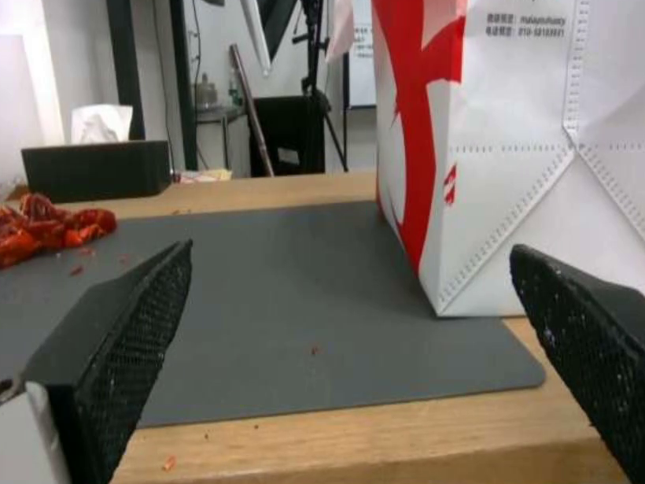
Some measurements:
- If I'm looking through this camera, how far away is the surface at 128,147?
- That's 27 inches.
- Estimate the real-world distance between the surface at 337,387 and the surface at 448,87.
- I'd say 6 inches.
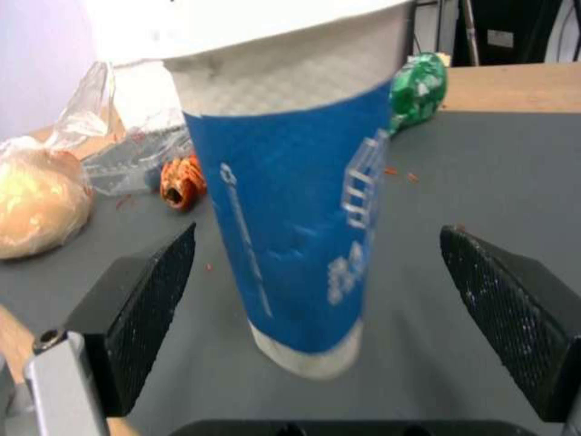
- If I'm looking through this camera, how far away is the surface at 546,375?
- That's 3 inches.
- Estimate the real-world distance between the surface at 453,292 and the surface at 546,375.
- I'd say 4 inches.
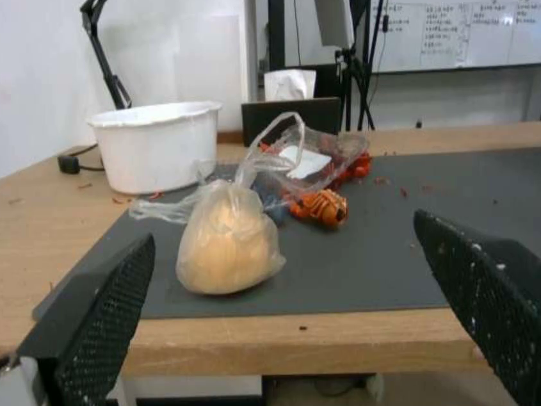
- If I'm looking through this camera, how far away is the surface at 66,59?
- That's 31 inches.
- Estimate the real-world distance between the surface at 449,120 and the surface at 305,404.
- I'd say 97 inches.
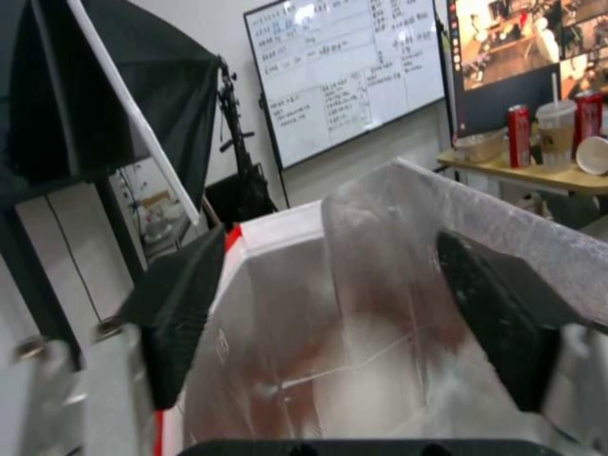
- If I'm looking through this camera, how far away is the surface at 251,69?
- That's 91 inches.
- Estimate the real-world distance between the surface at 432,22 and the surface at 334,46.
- I'd say 32 inches.
